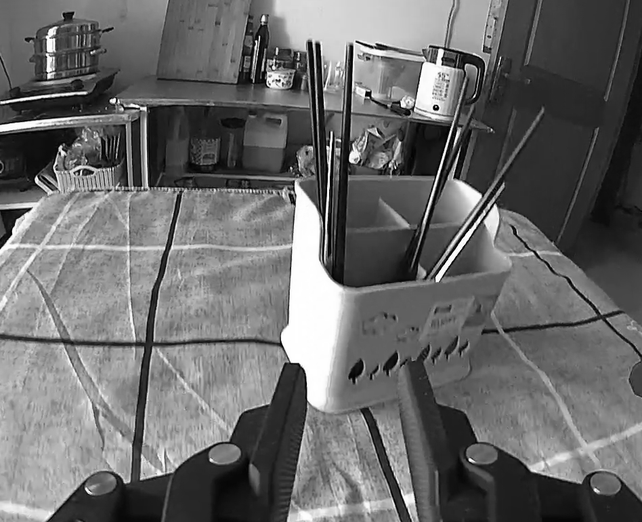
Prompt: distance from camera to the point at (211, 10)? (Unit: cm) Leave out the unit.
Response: 126

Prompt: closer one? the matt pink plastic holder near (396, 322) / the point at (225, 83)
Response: matt pink plastic holder near (396, 322)

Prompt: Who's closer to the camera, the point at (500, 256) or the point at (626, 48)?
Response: point at (500, 256)

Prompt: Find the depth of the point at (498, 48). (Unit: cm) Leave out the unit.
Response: 123

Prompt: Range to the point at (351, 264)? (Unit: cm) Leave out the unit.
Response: 28

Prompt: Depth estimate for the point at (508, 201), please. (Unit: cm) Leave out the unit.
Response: 158

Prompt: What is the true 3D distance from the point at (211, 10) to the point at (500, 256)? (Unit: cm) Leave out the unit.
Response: 141

